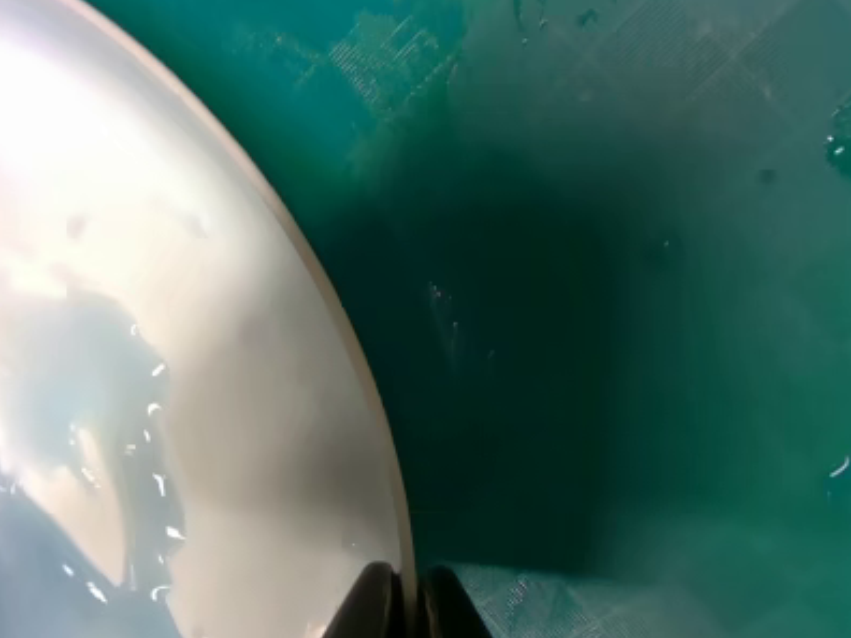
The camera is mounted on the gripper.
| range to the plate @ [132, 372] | 11.4 cm |
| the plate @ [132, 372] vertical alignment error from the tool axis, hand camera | 2.0 cm up |
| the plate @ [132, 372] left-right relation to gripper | Left |
